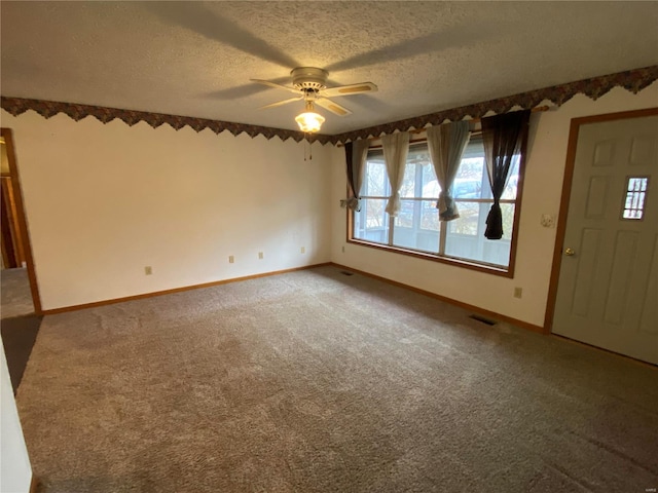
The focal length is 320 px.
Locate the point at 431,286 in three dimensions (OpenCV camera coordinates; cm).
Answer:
(136, 52, 420)

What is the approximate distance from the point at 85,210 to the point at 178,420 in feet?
9.78

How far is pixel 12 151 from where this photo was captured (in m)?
3.30

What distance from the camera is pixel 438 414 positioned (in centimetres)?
203

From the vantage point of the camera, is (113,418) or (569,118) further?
(569,118)

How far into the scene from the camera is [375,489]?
153cm

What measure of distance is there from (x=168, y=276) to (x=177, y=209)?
0.94 m

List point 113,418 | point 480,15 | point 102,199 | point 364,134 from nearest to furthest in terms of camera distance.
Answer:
point 480,15, point 113,418, point 102,199, point 364,134

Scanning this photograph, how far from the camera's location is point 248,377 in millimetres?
2445

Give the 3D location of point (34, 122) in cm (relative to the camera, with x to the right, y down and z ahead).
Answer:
(-311, -131, 335)

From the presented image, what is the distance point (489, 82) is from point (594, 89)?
0.83 metres

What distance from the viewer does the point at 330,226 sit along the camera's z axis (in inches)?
231

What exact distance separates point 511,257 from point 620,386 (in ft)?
4.63

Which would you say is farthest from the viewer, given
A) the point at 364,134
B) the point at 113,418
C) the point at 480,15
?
the point at 364,134

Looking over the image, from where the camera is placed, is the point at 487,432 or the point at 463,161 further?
the point at 463,161

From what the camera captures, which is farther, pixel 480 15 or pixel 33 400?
pixel 33 400

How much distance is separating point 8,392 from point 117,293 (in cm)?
289

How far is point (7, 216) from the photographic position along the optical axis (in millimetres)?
5922

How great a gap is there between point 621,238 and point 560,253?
450mm

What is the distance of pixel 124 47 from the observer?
2090 millimetres

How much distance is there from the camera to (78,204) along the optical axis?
367cm

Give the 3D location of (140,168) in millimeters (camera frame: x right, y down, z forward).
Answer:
(-2359, -971, 3957)

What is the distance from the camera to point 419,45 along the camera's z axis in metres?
2.06
